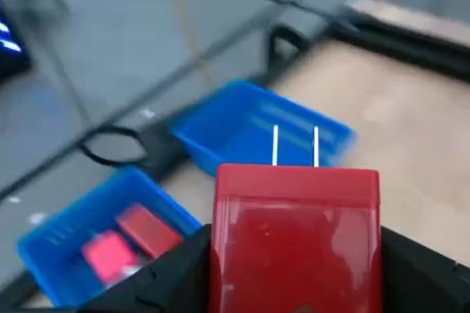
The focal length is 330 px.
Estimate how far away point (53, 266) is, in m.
0.28
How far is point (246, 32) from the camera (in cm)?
224.8
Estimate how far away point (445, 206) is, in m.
0.34
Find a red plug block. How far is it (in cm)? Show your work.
Location: (296, 289)
Endpoints: (210, 260), (380, 260)
Apparent size = 380 − 210 = 170 px
True size ≈ 4.3 cm
Depth = focal length × true size / apparent size = 330 × 4.3 / 170 = 8.3 cm
